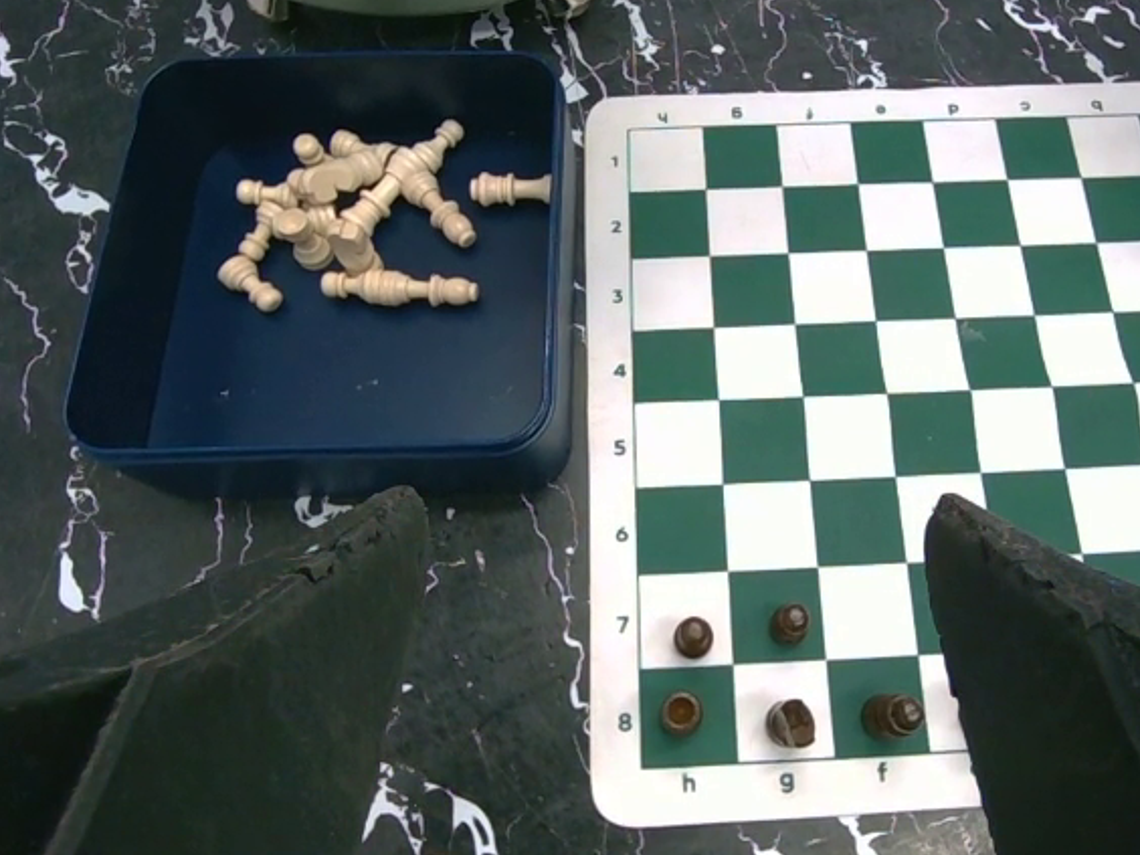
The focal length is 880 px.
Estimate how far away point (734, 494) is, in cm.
36.9
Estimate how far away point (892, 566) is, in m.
0.358
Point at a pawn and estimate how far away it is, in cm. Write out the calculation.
Location: (235, 275)
Endpoints: (223, 263), (281, 303)
Apparent size = sqrt((281 - 223)^2 + (303 - 263)^2) = 70 px
True size ≈ 3.2 cm
Distance = focal length * true size / apparent size = 880 * 3.2 / 70 = 40.2 cm
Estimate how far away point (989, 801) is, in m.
0.117
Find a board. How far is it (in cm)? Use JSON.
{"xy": [944, 288], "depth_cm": 40.4}
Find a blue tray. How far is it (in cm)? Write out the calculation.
Location: (330, 397)
Endpoints: (96, 274), (571, 274)
Apparent size = 571 - 96 = 475 px
True size ≈ 19.0 cm
Distance = focal length * true size / apparent size = 880 * 19.0 / 475 = 35.2 cm
